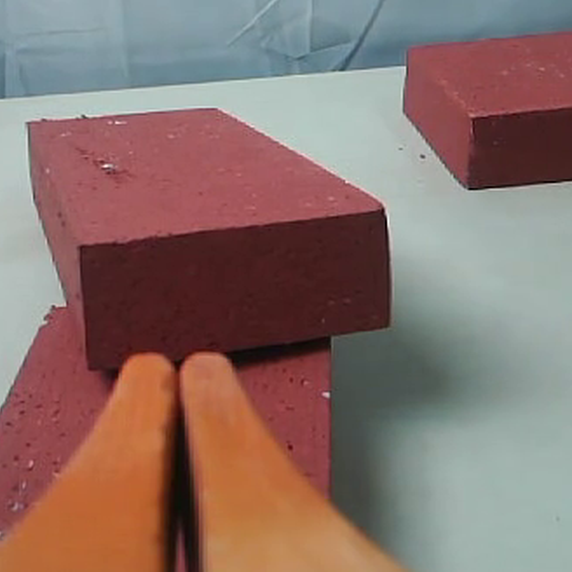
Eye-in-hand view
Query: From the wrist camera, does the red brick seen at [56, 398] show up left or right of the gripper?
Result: Left.
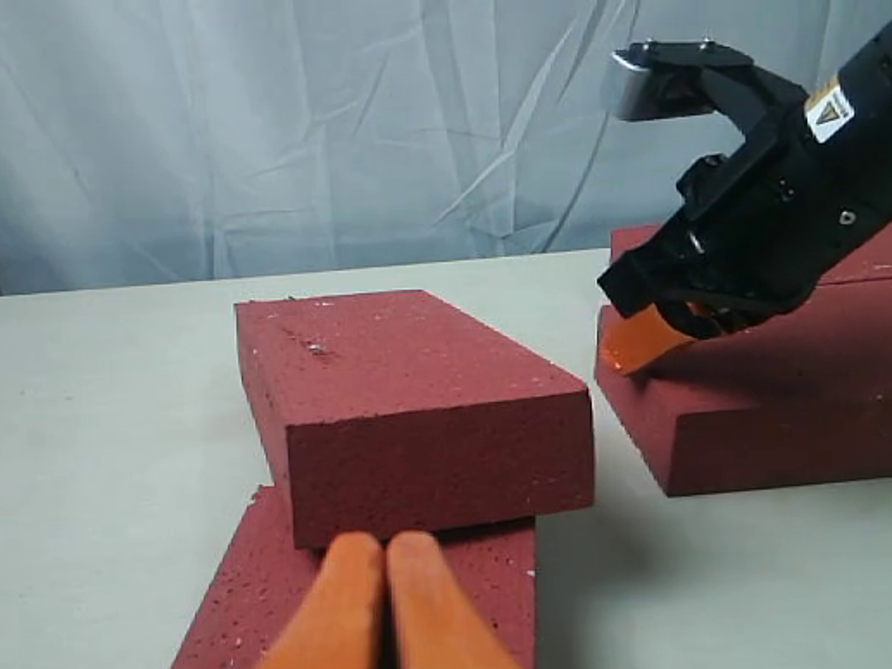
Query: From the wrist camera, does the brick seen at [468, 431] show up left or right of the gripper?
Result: Right.
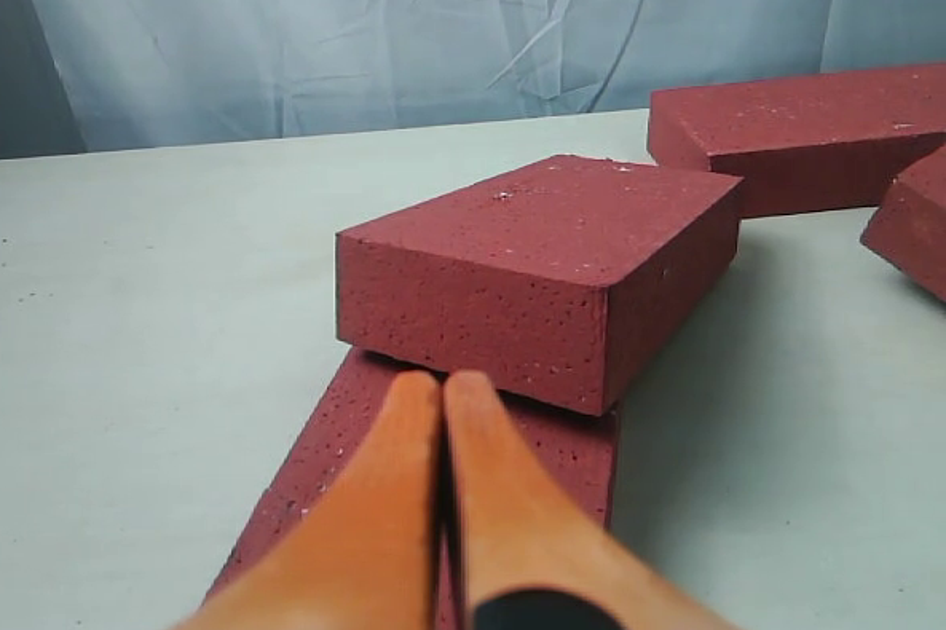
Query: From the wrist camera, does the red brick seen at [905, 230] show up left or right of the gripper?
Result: Right.
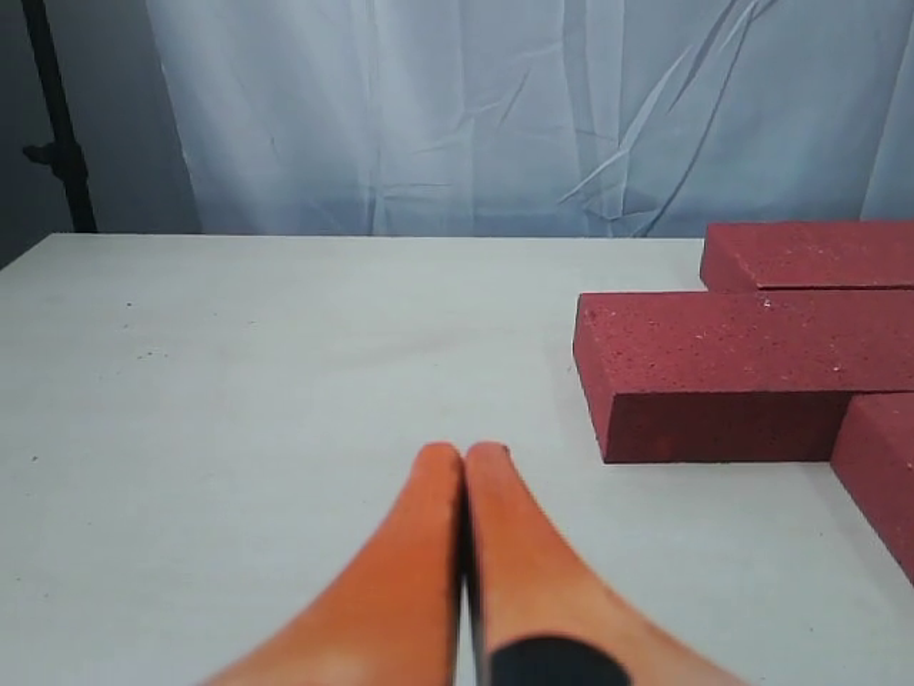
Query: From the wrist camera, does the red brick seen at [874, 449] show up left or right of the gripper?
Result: Right.
